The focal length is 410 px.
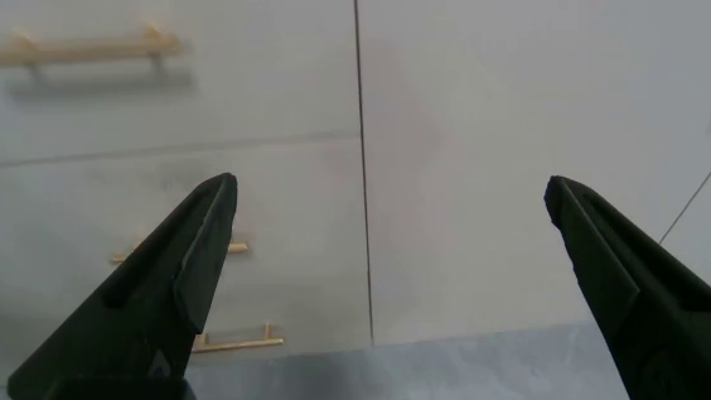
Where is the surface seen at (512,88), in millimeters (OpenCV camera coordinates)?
(137, -97, 355)

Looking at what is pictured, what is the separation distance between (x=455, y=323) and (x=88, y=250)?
532mm

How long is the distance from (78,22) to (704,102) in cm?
54.3

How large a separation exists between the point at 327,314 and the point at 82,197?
0.351m

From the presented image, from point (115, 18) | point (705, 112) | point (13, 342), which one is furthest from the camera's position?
point (13, 342)

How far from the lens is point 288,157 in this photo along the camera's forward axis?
387 millimetres

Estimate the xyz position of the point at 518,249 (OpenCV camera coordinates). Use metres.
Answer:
(0.218, 0.066, 0.544)

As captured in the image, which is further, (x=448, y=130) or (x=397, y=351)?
(x=397, y=351)

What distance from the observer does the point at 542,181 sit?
449 mm

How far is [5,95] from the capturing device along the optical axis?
0.316m

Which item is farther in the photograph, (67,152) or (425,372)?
(425,372)

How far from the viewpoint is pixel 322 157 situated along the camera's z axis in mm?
391

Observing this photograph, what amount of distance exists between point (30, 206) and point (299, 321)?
35.8cm

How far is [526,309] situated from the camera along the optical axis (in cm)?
67.7

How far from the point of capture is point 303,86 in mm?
335

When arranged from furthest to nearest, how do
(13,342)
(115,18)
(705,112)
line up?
1. (13,342)
2. (705,112)
3. (115,18)

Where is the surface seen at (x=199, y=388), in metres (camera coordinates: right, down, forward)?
(-0.280, 0.338, 0.744)

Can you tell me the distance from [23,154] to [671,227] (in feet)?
2.450

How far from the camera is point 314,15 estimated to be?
0.295 metres

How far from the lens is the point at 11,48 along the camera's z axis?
291 mm

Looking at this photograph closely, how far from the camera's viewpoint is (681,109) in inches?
15.40

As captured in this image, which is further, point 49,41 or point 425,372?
point 425,372

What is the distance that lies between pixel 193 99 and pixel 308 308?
353 millimetres
